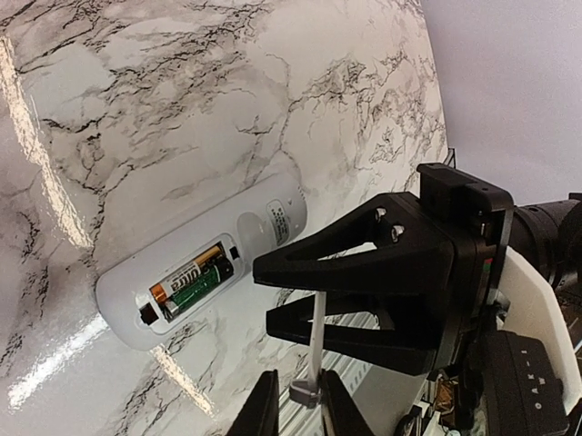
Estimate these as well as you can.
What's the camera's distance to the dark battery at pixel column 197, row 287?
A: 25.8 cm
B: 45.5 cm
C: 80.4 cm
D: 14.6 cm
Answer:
D: 14.6 cm
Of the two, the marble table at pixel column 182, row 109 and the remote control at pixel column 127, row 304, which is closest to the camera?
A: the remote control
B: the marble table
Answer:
A: the remote control
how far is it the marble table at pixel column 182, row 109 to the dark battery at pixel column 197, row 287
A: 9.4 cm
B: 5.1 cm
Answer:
A: 9.4 cm
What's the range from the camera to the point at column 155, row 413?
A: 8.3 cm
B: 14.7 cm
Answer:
B: 14.7 cm
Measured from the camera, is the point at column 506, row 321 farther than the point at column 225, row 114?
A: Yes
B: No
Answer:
B: No
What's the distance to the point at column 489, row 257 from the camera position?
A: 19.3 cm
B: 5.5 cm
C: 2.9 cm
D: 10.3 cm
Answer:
D: 10.3 cm
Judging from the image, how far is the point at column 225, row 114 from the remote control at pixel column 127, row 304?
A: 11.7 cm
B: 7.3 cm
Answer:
A: 11.7 cm
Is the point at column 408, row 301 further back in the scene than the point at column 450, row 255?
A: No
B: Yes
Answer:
B: Yes
